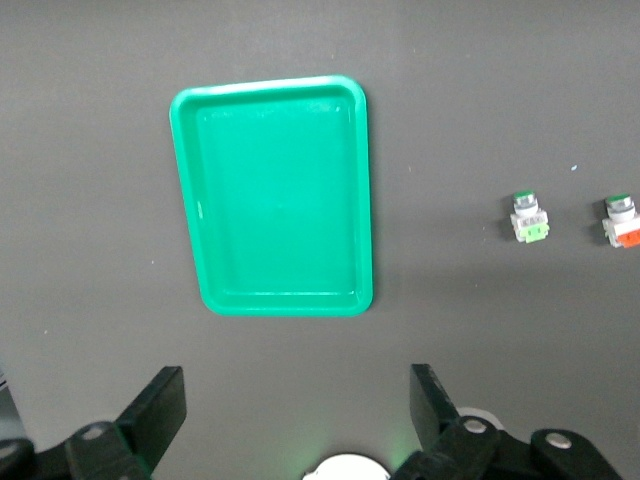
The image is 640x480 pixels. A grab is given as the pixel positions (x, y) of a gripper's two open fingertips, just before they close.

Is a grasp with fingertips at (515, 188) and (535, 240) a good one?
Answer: Yes

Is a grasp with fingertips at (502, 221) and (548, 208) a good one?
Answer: Yes

